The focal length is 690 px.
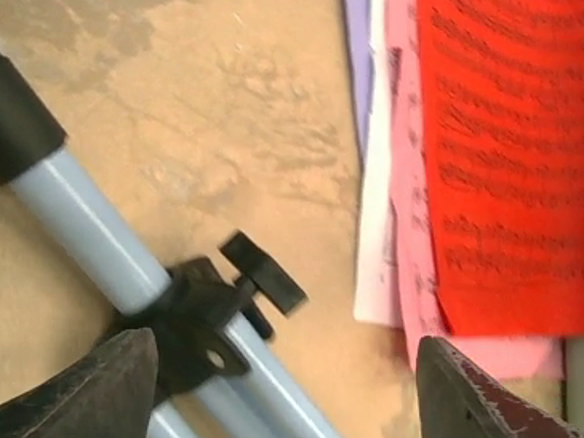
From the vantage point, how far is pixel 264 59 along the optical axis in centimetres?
30.6

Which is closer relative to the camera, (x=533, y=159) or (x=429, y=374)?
(x=429, y=374)

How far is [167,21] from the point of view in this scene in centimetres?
27.0

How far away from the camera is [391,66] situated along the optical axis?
364 mm

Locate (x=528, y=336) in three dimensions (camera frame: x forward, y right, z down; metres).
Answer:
(0.420, 0.147, 0.073)

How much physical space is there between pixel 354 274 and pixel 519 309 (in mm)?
145

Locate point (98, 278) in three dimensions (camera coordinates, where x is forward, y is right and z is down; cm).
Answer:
(20.8, -5.7, 1.8)

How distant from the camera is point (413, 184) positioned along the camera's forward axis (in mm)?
361

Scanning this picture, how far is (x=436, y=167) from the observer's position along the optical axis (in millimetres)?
382

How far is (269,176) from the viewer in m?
0.298

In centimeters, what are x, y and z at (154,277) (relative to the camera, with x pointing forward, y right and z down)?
(21.0, -4.1, 1.8)

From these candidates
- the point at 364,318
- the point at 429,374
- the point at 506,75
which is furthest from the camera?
the point at 506,75

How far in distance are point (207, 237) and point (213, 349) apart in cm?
7.4

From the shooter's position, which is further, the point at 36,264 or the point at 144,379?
the point at 36,264

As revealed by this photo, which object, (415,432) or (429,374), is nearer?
(429,374)

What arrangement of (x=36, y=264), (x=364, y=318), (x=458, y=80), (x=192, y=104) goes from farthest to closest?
(x=458, y=80), (x=364, y=318), (x=192, y=104), (x=36, y=264)

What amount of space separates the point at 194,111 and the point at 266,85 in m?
0.044

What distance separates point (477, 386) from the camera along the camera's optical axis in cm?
10.8

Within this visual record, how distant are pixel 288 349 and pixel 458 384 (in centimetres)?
18.7

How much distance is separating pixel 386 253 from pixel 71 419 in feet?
0.839

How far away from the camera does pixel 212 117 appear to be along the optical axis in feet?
0.915

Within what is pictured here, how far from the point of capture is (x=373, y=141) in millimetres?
344

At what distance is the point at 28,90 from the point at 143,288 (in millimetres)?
65
